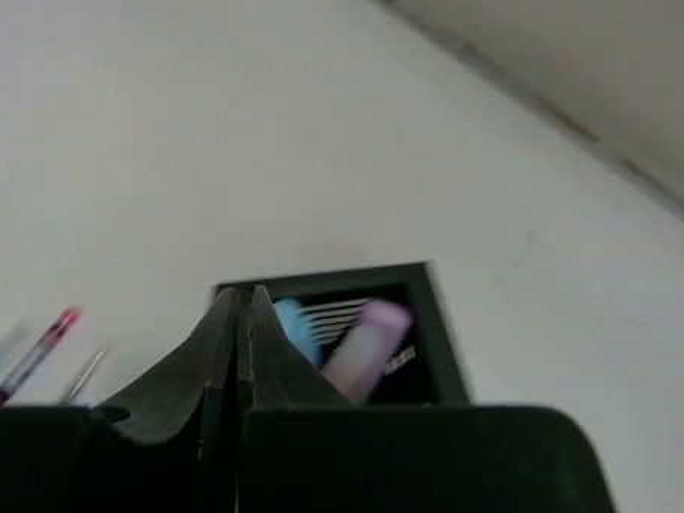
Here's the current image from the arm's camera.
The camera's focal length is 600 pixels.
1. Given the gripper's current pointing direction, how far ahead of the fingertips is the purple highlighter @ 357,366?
4.0 centimeters along the approach axis.
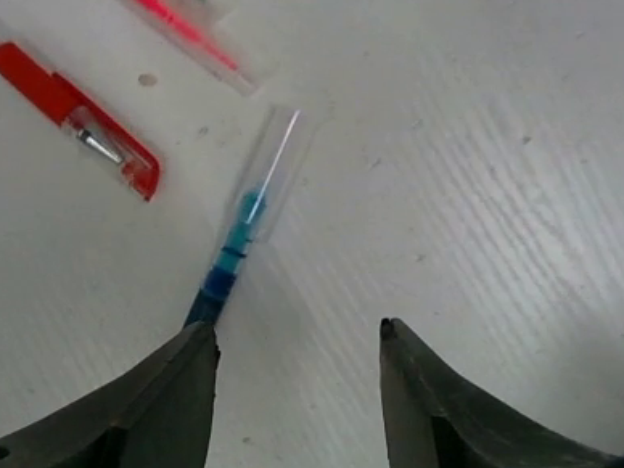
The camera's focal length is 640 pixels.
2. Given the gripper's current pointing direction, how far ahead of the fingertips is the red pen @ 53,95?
8.5 centimeters along the approach axis.
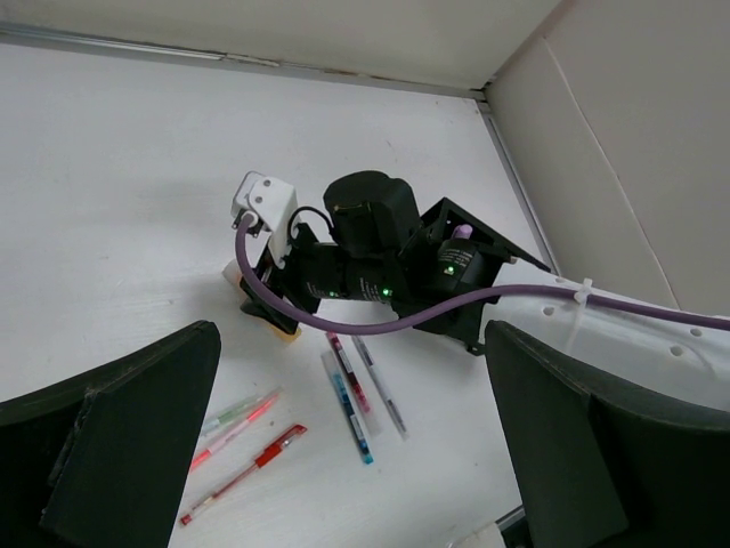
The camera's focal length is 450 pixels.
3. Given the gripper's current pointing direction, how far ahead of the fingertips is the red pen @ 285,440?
8.9 centimeters along the approach axis.
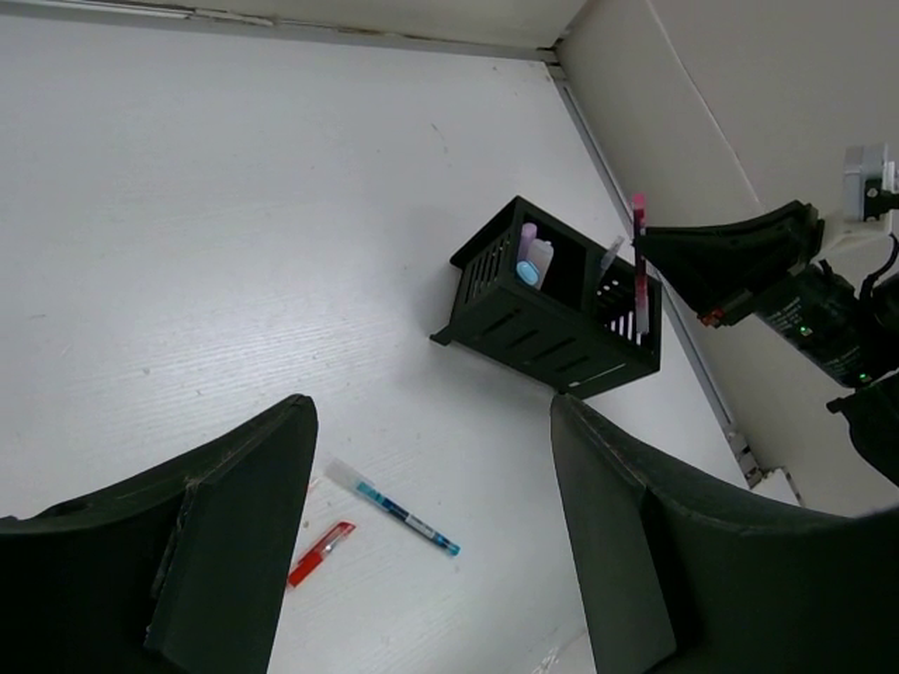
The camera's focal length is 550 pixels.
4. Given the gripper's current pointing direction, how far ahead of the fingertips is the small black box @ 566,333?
23.8 centimeters along the approach axis.
